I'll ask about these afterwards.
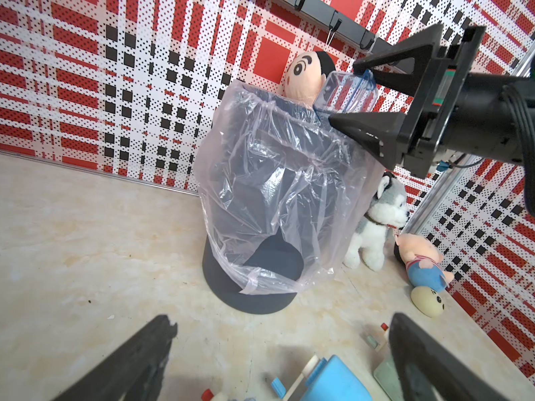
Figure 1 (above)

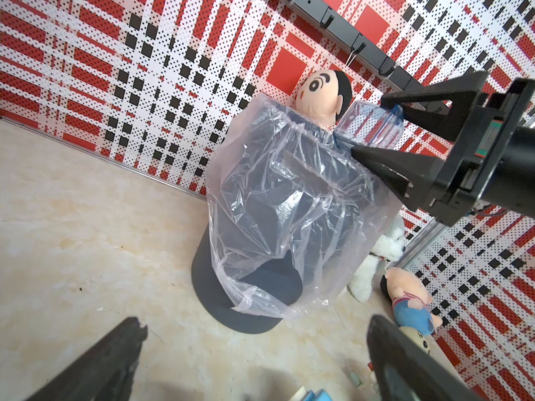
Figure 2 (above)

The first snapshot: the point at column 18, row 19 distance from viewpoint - 41.4 centimetres
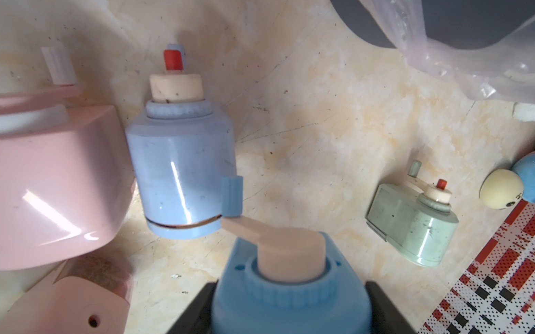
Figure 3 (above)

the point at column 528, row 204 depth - 50.8 centimetres
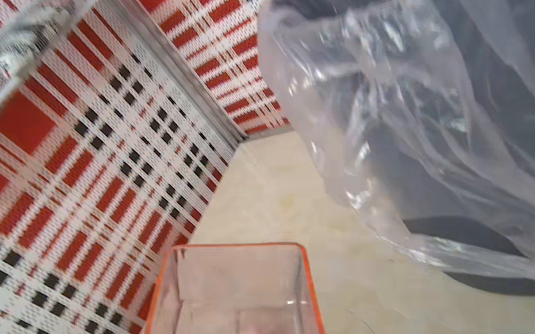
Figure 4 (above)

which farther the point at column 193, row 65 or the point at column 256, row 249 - the point at column 193, row 65
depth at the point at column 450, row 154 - 19.3 centimetres
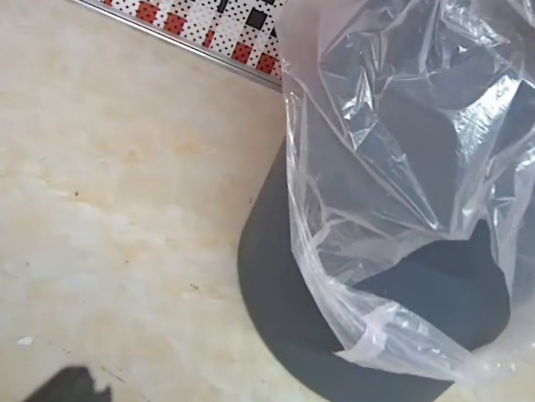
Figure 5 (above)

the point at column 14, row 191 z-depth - 39.6 centimetres
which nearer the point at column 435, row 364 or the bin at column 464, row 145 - the bin at column 464, row 145
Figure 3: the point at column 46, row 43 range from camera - 15.8 centimetres
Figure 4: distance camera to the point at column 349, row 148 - 23.4 centimetres
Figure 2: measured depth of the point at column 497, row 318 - 64.8 centimetres
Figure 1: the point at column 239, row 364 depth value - 30.3 centimetres
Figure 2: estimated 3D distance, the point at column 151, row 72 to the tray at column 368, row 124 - 45.9 centimetres
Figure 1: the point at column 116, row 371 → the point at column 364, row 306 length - 49.9 centimetres
